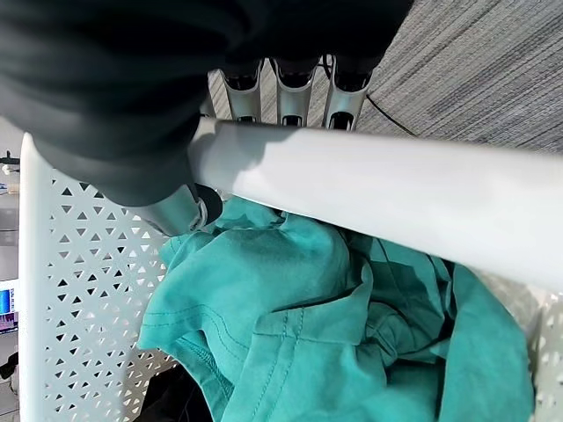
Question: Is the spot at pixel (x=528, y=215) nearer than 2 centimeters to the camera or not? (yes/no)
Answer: no

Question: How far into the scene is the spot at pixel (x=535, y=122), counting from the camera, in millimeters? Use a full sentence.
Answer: From the lens, the spot at pixel (x=535, y=122) is about 517 millimeters away.

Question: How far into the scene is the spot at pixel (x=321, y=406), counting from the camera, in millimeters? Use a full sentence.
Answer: In this image, the depth of the spot at pixel (x=321, y=406) is roughly 141 millimeters.

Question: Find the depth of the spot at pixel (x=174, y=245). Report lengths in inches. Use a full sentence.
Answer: The spot at pixel (x=174, y=245) has a depth from the camera of 7.3 inches.

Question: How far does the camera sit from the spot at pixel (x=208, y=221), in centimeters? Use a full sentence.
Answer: The camera sees the spot at pixel (x=208, y=221) at a depth of 10.4 centimeters.

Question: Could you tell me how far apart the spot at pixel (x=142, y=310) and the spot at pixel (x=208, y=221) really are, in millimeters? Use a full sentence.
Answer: The actual distance between the spot at pixel (x=142, y=310) and the spot at pixel (x=208, y=221) is close to 141 millimeters.

